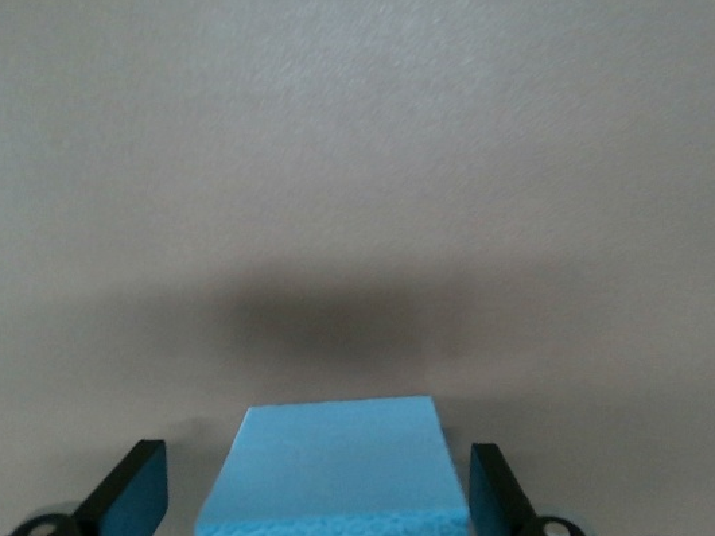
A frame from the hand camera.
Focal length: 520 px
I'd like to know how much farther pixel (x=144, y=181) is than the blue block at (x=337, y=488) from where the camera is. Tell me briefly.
It's 2.4 centimetres deeper.

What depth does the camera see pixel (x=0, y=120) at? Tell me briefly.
Around 14.6 centimetres.

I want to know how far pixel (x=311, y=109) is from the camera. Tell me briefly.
I'd say 14.6 centimetres.

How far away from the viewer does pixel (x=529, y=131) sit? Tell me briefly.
14.8 centimetres or so.

